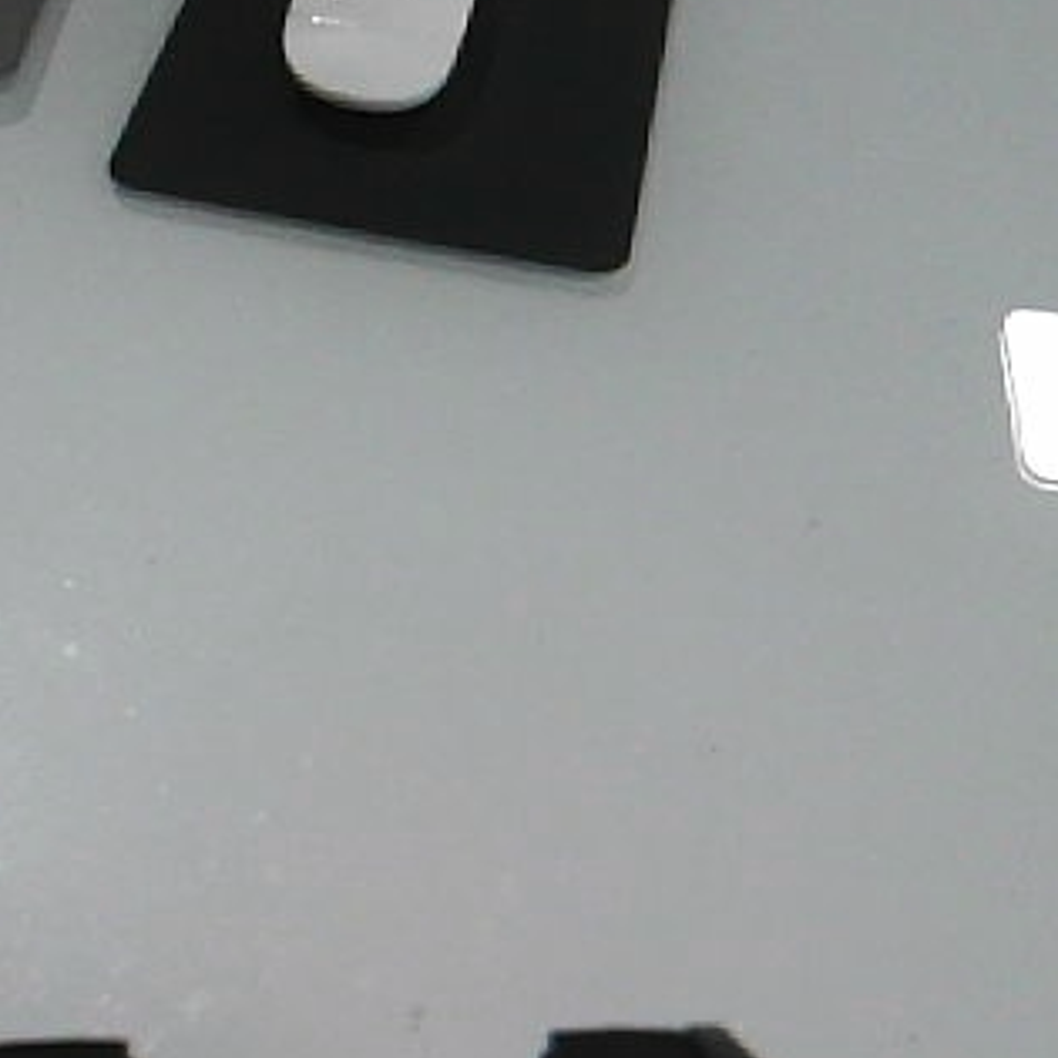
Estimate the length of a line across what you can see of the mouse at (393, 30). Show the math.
Actual size ≈ 5.8 cm
Opposite edges: (283, 30), (465, 30)
Size in the image = 465 - 283 = 182 px
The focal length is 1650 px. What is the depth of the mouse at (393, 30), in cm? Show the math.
Depth = focal length * actual size / size in the image = 1650 * 5.8 / 182 = 52.6 cm
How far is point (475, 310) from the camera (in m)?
0.49
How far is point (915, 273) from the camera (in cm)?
51.0
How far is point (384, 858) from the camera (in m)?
0.38
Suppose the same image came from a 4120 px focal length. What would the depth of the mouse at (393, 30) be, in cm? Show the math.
Depth = focal length * actual size / size in the image = 4120 * 5.8 / 182 = 131.3 cm
